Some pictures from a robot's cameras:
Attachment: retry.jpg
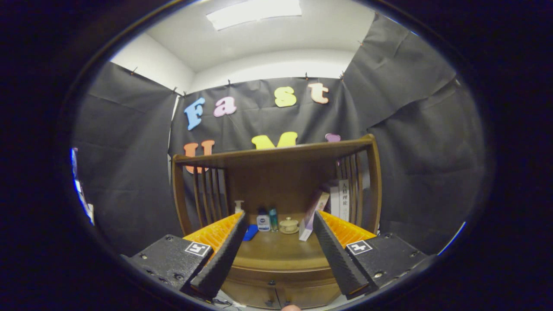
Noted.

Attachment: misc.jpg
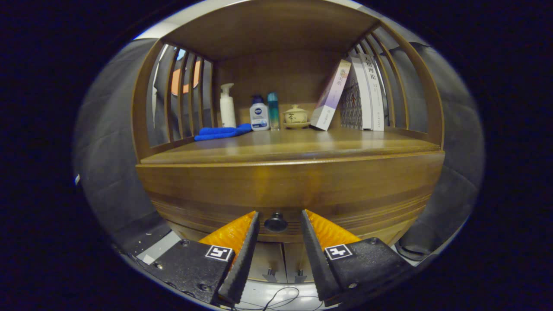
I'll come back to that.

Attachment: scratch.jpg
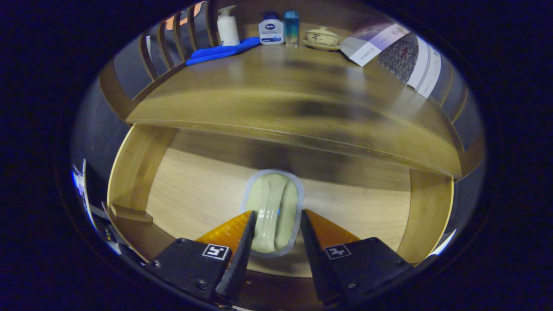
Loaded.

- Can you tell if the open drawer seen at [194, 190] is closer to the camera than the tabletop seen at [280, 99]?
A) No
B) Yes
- A) No
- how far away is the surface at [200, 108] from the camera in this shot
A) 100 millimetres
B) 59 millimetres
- A) 100 millimetres
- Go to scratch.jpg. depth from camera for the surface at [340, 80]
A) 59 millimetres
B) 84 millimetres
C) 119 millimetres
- C) 119 millimetres
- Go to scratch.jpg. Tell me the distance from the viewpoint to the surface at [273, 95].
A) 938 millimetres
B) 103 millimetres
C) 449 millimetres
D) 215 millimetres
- B) 103 millimetres
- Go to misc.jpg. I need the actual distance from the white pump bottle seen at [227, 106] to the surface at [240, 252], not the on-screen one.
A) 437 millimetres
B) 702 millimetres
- A) 437 millimetres
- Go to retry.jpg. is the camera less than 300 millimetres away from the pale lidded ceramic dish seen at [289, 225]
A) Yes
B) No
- B) No
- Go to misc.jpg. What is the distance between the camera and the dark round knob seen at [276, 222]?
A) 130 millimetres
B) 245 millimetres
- A) 130 millimetres
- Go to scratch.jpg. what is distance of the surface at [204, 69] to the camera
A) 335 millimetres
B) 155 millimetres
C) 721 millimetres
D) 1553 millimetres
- B) 155 millimetres
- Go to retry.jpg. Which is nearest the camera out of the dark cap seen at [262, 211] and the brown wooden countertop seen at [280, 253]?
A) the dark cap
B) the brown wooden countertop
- B) the brown wooden countertop
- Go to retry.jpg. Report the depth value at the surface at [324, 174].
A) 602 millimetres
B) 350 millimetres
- A) 602 millimetres
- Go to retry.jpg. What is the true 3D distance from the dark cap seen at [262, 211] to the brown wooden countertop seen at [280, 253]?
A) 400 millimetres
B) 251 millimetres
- B) 251 millimetres
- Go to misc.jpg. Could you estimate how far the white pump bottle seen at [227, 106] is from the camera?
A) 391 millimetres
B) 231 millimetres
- A) 391 millimetres
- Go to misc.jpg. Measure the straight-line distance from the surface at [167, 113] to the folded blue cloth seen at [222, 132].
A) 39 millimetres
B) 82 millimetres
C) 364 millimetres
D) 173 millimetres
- D) 173 millimetres
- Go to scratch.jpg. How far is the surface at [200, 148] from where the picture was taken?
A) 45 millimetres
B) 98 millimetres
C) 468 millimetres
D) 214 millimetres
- D) 214 millimetres
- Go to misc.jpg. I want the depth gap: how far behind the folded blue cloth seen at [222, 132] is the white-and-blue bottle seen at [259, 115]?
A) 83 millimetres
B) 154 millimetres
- A) 83 millimetres
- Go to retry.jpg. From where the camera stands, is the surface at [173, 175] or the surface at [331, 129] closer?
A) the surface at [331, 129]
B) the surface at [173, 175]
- B) the surface at [173, 175]
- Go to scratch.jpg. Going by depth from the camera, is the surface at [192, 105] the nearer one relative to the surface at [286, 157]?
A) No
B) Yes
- B) Yes
